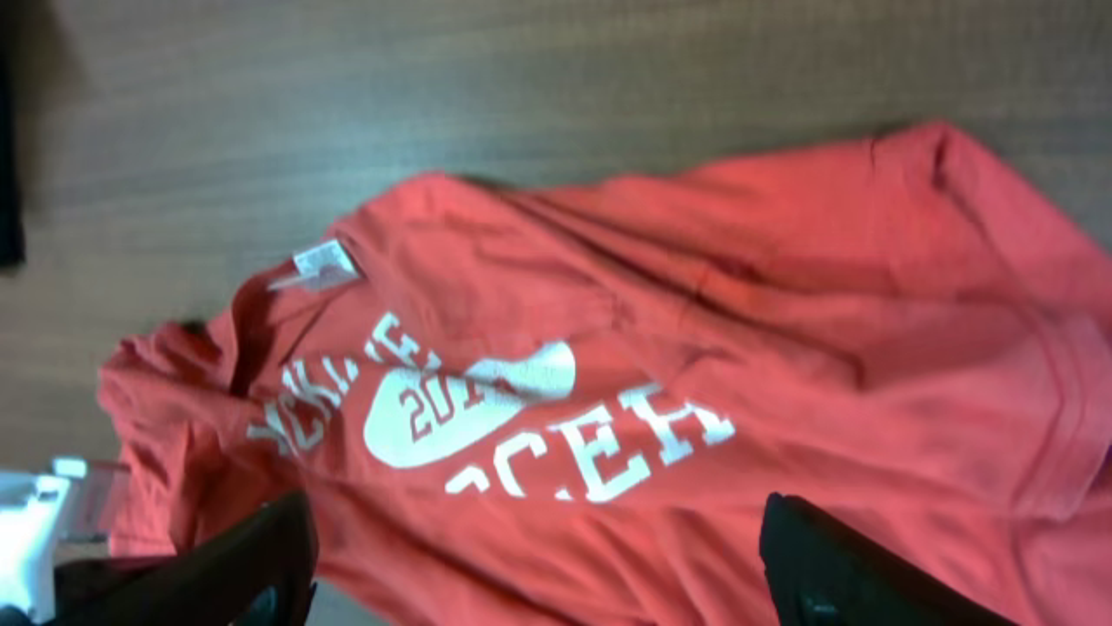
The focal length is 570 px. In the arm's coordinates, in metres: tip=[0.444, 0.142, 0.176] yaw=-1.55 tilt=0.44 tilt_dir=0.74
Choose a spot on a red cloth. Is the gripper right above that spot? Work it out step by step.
Red cloth: at (635, 350)
Spot straight below the gripper: (667, 349)
Gap right in the picture ≈ -0.015 m
Gap up in the picture ≈ -0.002 m
Picture right, in the arm's axes = (cos(yaw), sin(yaw)) = (cos(-1.55), sin(-1.55)) = (0.021, -1.000)
Picture up, in the arm's axes = (-sin(yaw), cos(yaw)) = (1.000, 0.021)
Move = gap right · picture right + gap up · picture up = -0.015 · (0.021, -1.000) + (-0.002) · (1.000, 0.021) = (-0.002, 0.015) m
New position = tip + move = (0.444, 0.142) + (-0.002, 0.015) = (0.442, 0.157) m
Length of the move = √((-0.002)² + 0.015²) = 0.015 m
Lined up (within 0.02 m)? 0.015 < 0.02, so yes
